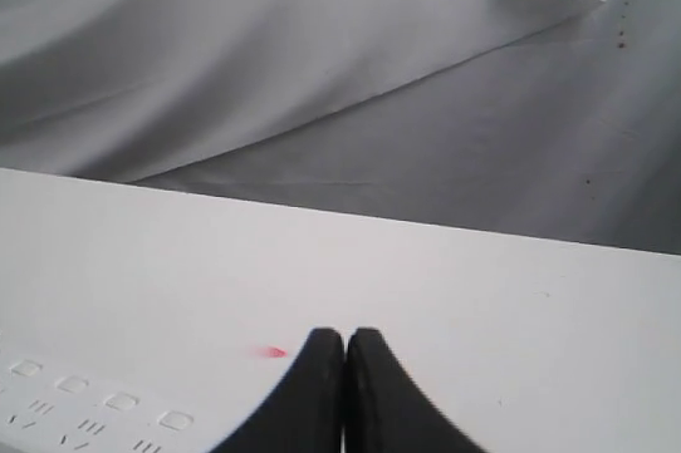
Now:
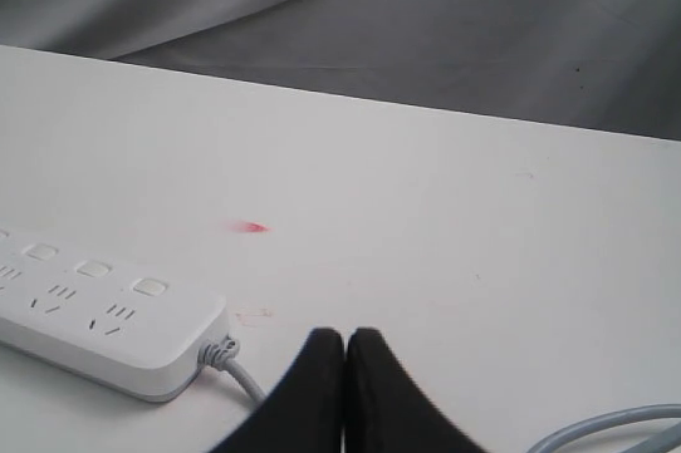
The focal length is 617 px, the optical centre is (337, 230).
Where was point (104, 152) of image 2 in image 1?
[134, 278]
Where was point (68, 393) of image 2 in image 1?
out of view
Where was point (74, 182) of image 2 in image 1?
[104, 309]
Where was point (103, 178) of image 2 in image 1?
[132, 305]
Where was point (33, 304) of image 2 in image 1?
[63, 440]
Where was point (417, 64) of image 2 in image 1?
[431, 179]
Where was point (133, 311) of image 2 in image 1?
[159, 447]
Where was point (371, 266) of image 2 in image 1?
hidden
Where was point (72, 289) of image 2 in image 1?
[100, 424]
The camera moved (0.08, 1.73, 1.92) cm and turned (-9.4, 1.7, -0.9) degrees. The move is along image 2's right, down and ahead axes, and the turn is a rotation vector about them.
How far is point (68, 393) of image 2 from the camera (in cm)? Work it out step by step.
Same point in image 1: out of view, so can't triangulate
Depth ~ 33.5 cm
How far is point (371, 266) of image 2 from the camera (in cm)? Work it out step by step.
Same point in image 1: hidden, so can't triangulate
Depth ~ 44.2 cm
